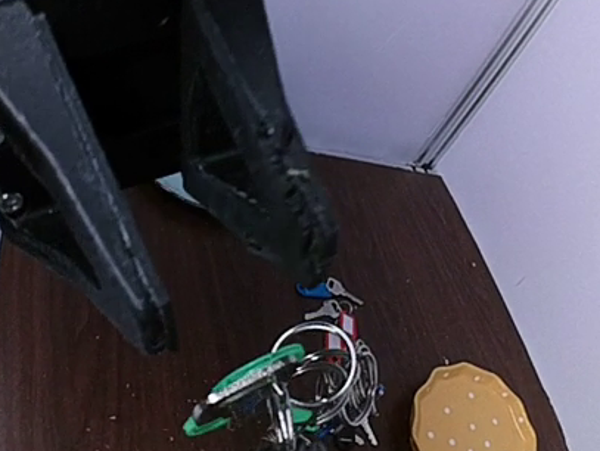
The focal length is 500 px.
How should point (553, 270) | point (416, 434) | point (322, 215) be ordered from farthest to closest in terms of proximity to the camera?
point (553, 270) > point (416, 434) > point (322, 215)

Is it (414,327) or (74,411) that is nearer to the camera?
(74,411)

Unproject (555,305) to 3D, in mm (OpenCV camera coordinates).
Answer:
(373, 121, 666)

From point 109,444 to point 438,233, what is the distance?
580mm

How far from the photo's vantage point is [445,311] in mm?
672

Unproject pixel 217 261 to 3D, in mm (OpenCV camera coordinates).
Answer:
(-93, 41, 562)

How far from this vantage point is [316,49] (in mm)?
707

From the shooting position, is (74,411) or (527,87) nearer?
(74,411)

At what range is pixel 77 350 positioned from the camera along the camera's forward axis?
0.424 meters

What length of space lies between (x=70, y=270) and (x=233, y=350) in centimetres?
41.6

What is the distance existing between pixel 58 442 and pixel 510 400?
524 mm

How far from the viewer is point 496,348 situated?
664 millimetres

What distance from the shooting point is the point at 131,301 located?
0.240 ft

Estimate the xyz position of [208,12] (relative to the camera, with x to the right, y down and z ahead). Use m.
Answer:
(-0.021, -0.049, 0.106)

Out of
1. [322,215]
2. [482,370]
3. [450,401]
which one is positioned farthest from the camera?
[482,370]

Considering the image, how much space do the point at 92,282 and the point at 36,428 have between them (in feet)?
1.194

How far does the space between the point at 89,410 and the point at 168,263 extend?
190 millimetres

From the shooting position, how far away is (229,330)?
0.512 metres

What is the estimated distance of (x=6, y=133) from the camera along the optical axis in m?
0.081

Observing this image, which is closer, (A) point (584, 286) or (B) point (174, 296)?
(B) point (174, 296)

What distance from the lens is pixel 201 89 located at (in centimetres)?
12.4

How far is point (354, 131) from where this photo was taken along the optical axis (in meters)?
0.858

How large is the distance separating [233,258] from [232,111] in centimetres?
47.7
